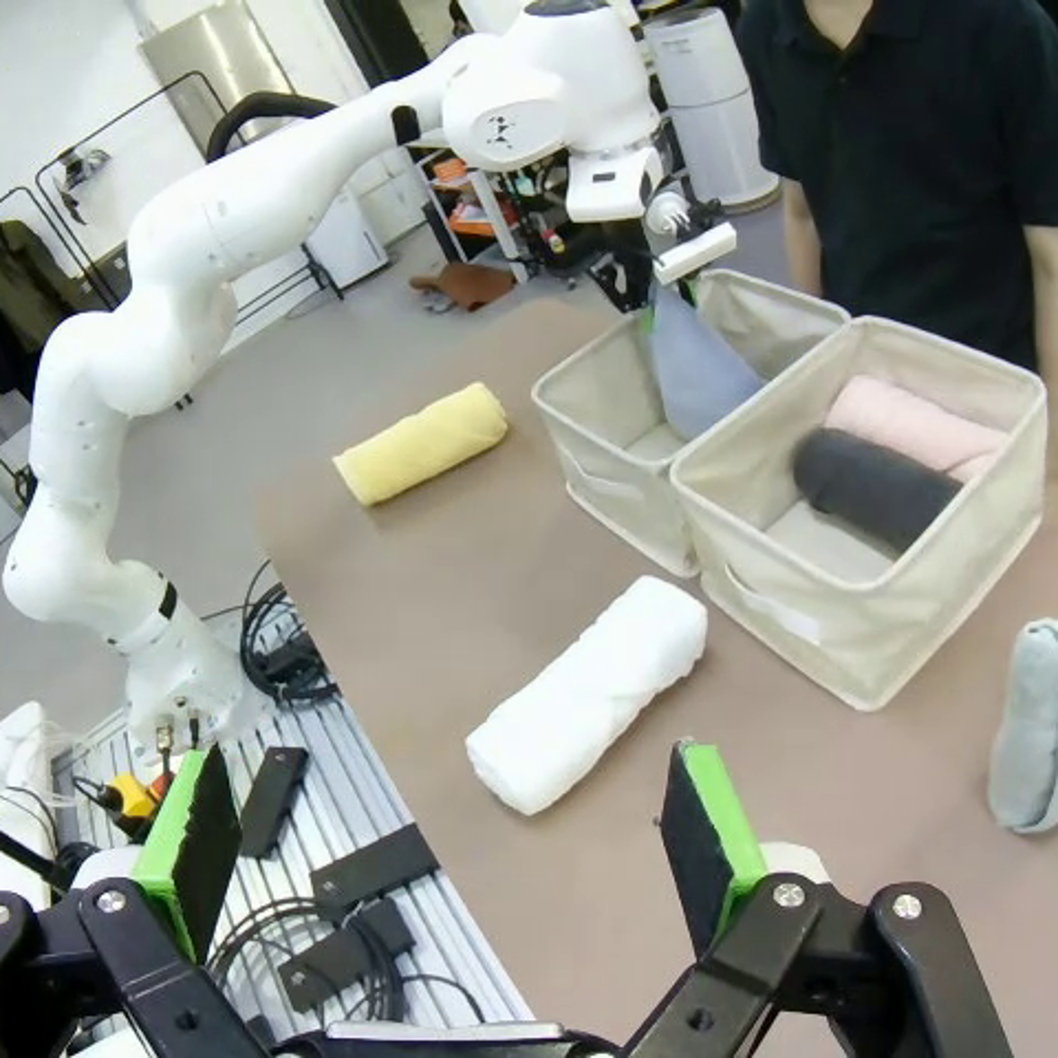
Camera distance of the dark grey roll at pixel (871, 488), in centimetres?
62.0 centimetres
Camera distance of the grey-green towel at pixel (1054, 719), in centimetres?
35.3 centimetres
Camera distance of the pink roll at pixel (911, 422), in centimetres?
63.5 centimetres
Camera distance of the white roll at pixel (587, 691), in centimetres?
60.9 centimetres
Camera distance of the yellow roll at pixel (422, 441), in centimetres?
96.9 centimetres
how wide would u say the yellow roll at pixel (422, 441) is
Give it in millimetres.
83 millimetres
